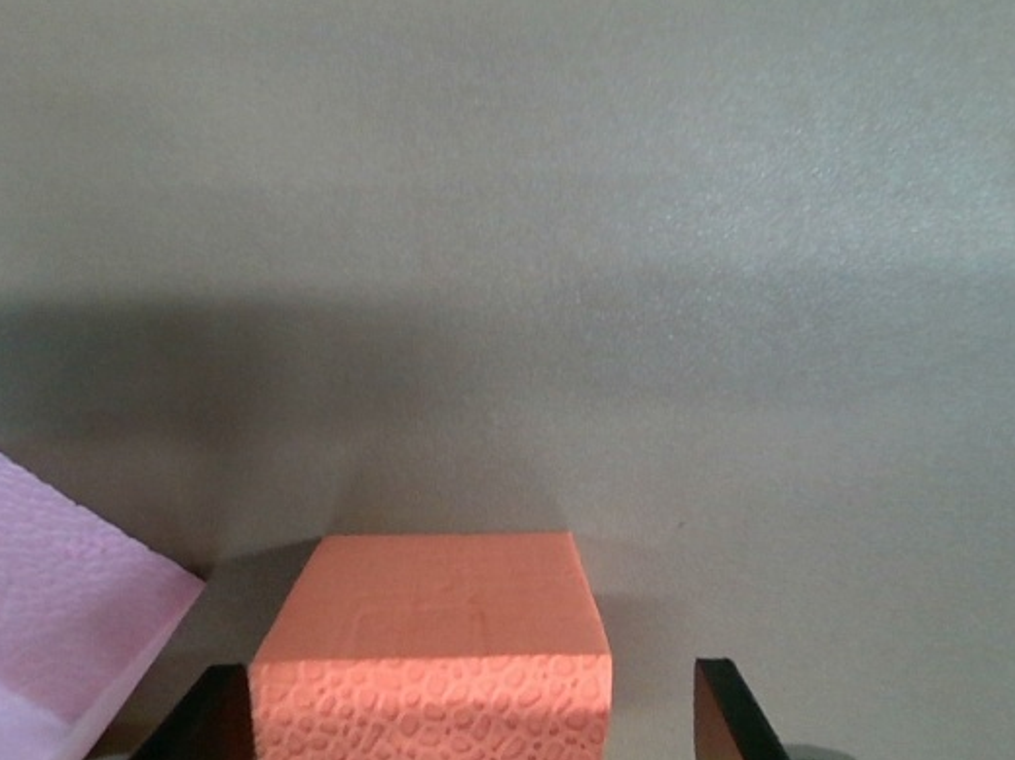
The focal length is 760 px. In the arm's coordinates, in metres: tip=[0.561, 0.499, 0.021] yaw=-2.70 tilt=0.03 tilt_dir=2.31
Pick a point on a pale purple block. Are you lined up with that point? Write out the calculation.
Pale purple block: pixel (12, 614)
Where the gripper would land: (473, 675)
Offset right in the picture: about -0.082 m
Offset up in the picture: about 0.026 m
Picture right, in the arm's axes = (cos(yaw), sin(yaw)) = (cos(-2.70), sin(-2.70)) = (-0.904, -0.427)
Picture up, in the arm's axes = (-sin(yaw), cos(yaw)) = (0.427, -0.904)
Move = offset right * picture right + offset up * picture up = -0.082 * (-0.904, -0.427) + 0.026 * (0.427, -0.904) = (0.085, 0.012) m
Target = tip + move = (0.561, 0.499) + (0.085, 0.012) = (0.646, 0.511) m
Length of the move = sqrt(0.085^2 + 0.012^2) = 0.086 m
Lined up (within 0.02 m)? 0.086 >= 0.02, so no
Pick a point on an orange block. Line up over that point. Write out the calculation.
Orange block: pixel (429, 710)
Where the gripper would land: (473, 675)
Offset right in the picture: about -0.005 m
Offset up in the picture: about 0.015 m (as if seen from straight overhead; perspective puts the point's pixel below the landing spot)
Picture right, in the arm's axes = (cos(yaw), sin(yaw)) = (cos(-2.70), sin(-2.70)) = (-0.904, -0.427)
Picture up, in the arm's axes = (-sin(yaw), cos(yaw)) = (0.427, -0.904)
Move = offset right * picture right + offset up * picture up = -0.005 * (-0.904, -0.427) + 0.015 * (0.427, -0.904) = (0.011, -0.011) m
Target = tip + move = (0.561, 0.499) + (0.011, -0.011) = (0.572, 0.488) m
Length of the move = sqrt(0.011^2 + (-0.011)^2) = 0.016 m
Already lined up (within 0.02 m)? 0.016 < 0.02, so yes
